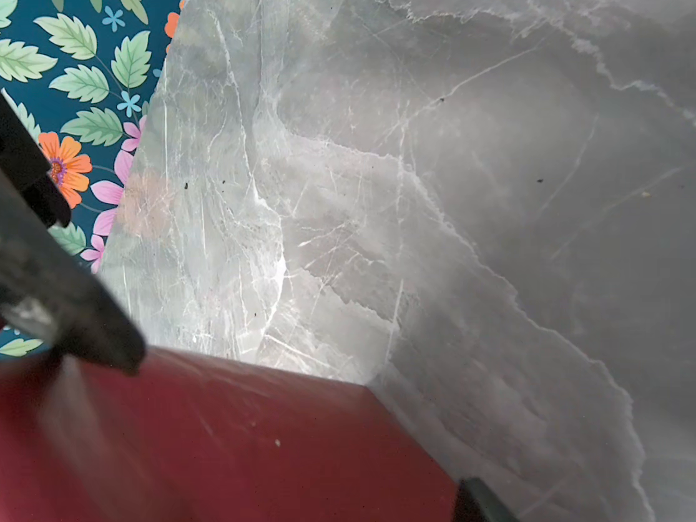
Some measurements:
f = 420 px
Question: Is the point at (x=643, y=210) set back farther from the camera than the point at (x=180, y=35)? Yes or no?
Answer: No.

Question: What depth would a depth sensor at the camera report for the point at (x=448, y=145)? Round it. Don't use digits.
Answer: Twenty-two centimetres.

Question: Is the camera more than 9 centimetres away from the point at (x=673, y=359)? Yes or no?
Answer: Yes.

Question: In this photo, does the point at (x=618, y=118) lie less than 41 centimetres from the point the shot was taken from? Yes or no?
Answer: Yes.

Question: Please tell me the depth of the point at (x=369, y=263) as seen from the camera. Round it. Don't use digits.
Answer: Twenty-four centimetres.

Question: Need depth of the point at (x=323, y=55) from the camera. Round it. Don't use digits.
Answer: Thirty centimetres.

